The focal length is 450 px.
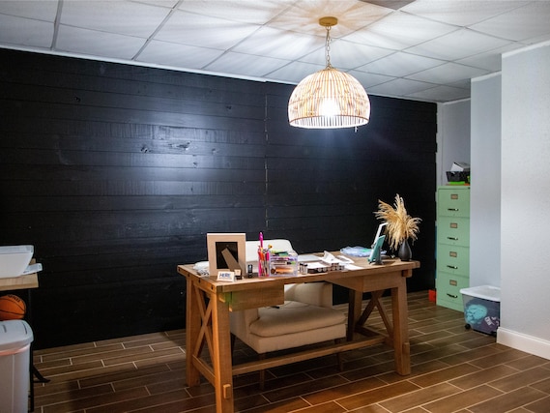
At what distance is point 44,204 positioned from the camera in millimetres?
3759

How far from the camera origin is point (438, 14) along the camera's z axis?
295cm

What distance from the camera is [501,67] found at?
13.5 ft

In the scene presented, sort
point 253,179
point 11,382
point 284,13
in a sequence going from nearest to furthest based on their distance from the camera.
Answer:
point 11,382
point 284,13
point 253,179

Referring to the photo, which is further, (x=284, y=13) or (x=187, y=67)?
(x=187, y=67)

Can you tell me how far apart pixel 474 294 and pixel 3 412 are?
381 cm

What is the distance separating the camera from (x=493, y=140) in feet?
14.9

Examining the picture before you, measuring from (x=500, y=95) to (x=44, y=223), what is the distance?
4380 mm

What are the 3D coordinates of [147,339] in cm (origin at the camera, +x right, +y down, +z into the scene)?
(-115, 119, 406)

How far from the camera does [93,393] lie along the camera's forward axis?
2988mm

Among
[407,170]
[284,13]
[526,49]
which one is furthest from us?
[407,170]

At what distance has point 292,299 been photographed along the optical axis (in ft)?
11.8

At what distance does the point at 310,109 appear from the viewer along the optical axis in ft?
9.32

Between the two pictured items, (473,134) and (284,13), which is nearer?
(284,13)

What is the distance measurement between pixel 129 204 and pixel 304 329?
2.02 meters

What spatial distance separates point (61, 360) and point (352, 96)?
2.96 meters

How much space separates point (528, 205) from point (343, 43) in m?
1.99

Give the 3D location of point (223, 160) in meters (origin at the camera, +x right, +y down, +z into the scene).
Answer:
(-0.51, -0.46, 4.49)

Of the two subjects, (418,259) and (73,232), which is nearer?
(73,232)

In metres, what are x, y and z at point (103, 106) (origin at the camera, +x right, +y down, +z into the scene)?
(-1.50, -0.87, 3.96)

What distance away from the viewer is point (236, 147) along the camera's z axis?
4.56 m

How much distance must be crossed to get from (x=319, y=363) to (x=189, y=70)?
9.42 feet

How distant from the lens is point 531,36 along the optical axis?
340 cm
